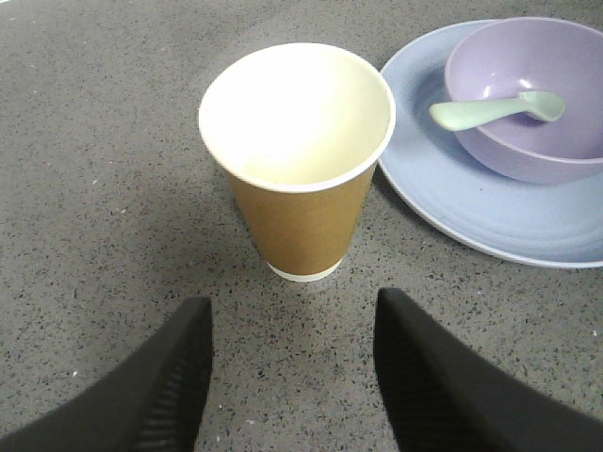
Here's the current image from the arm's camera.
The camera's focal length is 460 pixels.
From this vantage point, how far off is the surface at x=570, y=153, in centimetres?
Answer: 33.4 cm.
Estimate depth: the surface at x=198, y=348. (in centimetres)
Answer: 10.2 cm.
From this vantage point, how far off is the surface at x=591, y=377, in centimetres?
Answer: 26.3 cm.
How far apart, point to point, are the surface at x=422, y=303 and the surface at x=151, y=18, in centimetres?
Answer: 38.0 cm.
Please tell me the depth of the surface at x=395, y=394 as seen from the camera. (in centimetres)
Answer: 10.4 cm.
